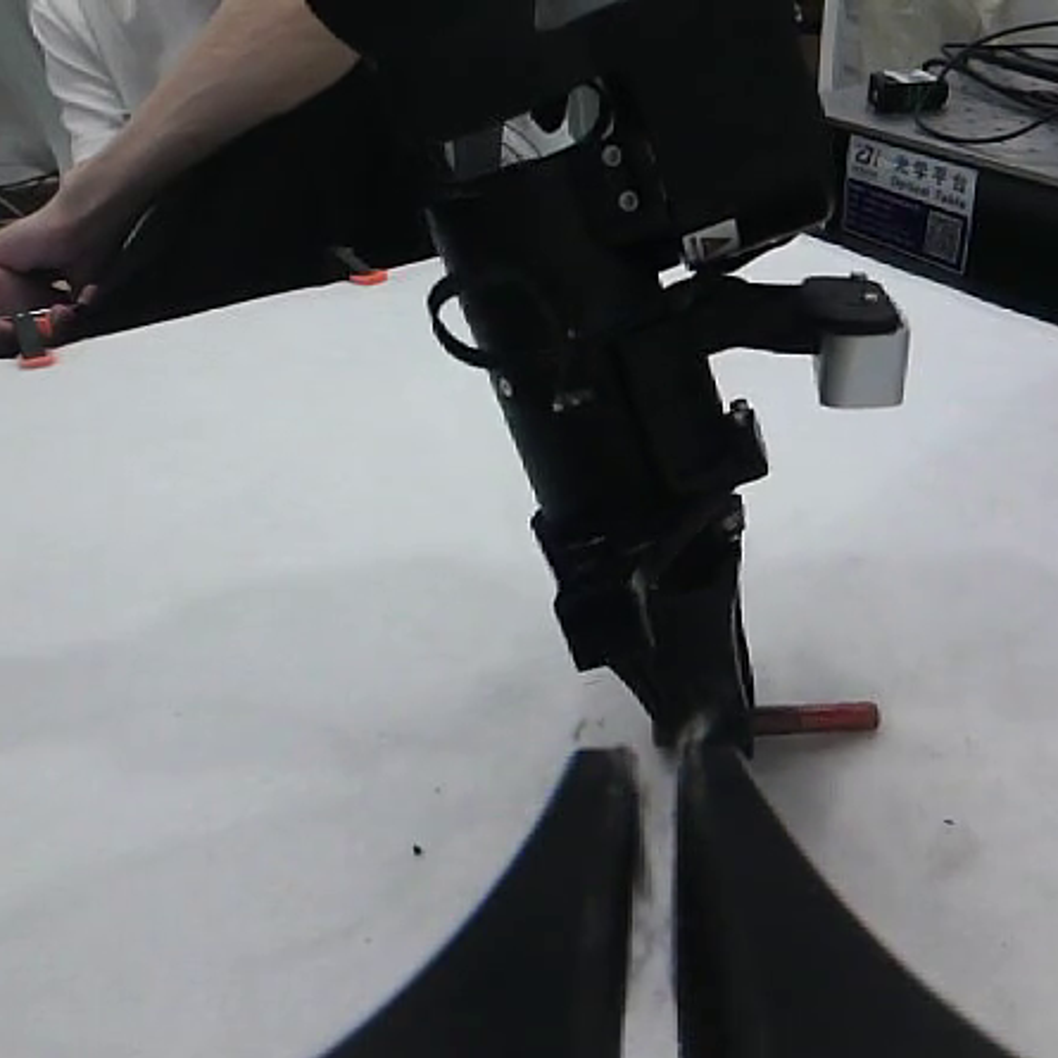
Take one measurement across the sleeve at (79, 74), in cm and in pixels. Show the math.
Real span ≈ 5.2 cm
Edges: (48, 84), (103, 67)
Span in pixels = √((103 - 48)² + (84 - 67)²) = 58 px
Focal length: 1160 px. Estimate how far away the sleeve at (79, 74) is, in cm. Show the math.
Depth = focal length · real span / span in pixels = 1160 · 5.2 / 58 = 104.0 cm
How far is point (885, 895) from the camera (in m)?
0.327
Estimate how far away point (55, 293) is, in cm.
85.5
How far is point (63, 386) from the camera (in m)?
0.614
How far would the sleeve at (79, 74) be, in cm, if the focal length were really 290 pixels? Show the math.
Depth = focal length · real span / span in pixels = 290 · 5.2 / 58 = 26.0 cm
